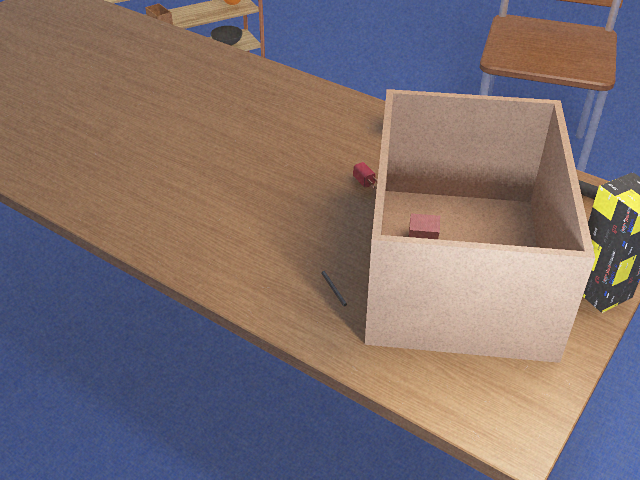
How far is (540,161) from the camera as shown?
1.39m

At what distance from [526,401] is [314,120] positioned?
2.643 ft

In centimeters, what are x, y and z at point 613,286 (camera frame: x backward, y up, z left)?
(-120.9, -7.4, -46.4)

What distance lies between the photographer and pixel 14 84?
1775 millimetres

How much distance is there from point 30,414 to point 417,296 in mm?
1378

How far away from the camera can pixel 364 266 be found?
132.7cm

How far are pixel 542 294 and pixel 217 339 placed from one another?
1.35 meters

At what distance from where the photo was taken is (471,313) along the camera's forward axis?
1122 mm

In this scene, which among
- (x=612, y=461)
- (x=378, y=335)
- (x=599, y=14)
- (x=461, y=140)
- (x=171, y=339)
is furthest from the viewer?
(x=599, y=14)

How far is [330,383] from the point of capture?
116.2 cm

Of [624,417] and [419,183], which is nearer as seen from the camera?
[419,183]

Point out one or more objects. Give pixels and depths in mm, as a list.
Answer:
- block (424, 226): 1342 mm

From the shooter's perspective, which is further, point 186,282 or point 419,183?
point 419,183

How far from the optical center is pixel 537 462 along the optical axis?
1.04 metres

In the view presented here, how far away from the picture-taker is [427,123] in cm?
136.8

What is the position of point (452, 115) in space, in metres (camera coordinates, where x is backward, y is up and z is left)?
(-1.351, 0.220, -0.234)

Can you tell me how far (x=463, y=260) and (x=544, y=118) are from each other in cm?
41.6

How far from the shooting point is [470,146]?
1.39 m
